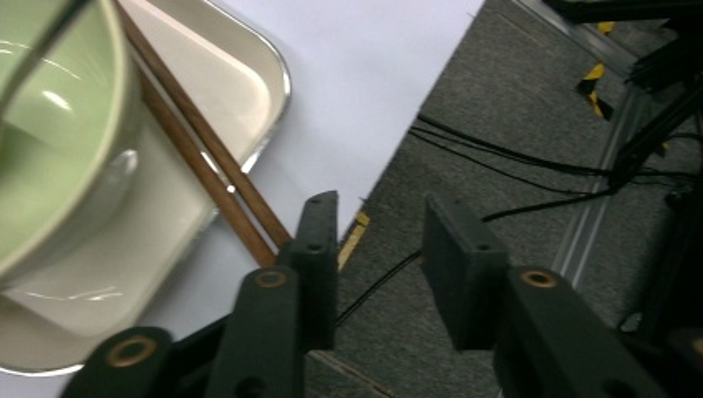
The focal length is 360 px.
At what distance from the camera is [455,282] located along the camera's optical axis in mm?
78

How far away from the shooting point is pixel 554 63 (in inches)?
39.48

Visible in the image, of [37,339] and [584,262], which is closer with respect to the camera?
[37,339]

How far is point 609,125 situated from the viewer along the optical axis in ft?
3.288

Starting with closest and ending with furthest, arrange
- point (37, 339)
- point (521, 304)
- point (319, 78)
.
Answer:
point (521, 304)
point (37, 339)
point (319, 78)

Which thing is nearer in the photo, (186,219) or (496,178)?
(186,219)

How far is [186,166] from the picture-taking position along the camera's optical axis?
0.152 m

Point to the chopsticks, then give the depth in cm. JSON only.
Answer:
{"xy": [213, 145], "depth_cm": 13.9}

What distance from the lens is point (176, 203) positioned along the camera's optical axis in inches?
5.87

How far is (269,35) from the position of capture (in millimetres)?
173

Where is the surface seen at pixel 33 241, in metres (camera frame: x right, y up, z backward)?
(-0.072, -0.010, -0.081)

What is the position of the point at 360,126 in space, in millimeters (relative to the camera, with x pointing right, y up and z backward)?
(5, 35, -174)

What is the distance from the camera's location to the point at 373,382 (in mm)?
765

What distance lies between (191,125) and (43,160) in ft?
0.181

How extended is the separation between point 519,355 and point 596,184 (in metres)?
1.092

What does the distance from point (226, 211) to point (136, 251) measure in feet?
0.134

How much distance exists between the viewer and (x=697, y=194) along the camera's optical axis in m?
0.938

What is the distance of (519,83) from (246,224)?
3.343 feet
